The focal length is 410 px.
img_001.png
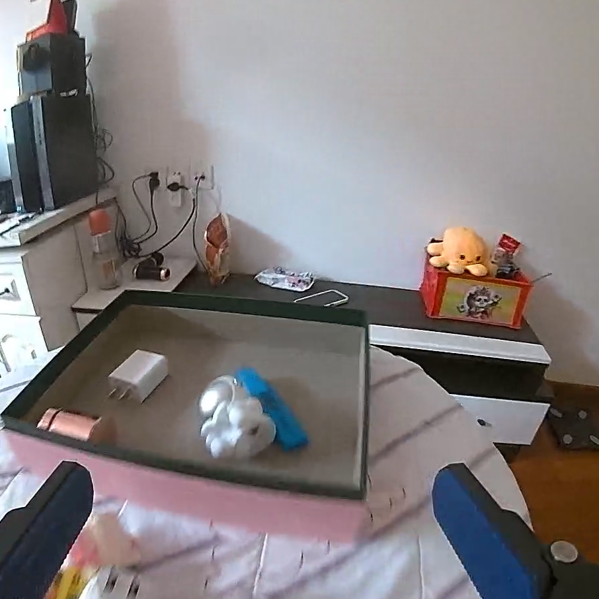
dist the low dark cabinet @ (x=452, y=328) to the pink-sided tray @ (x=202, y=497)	105.5 centimeters.
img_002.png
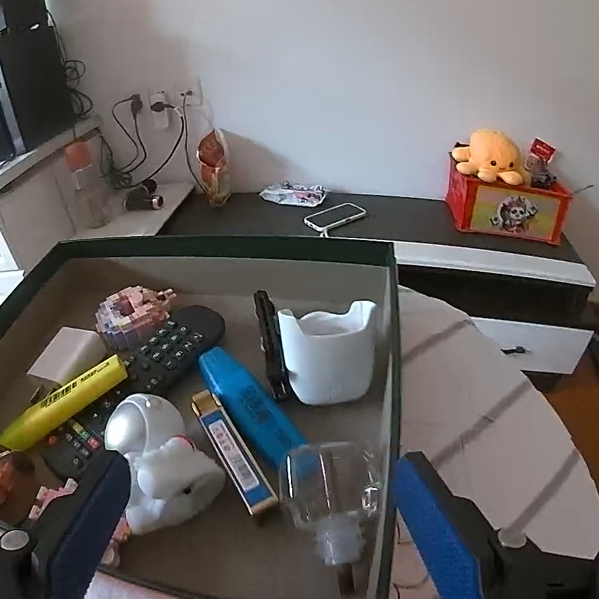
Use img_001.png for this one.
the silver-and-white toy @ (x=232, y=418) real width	5.3 centimeters.
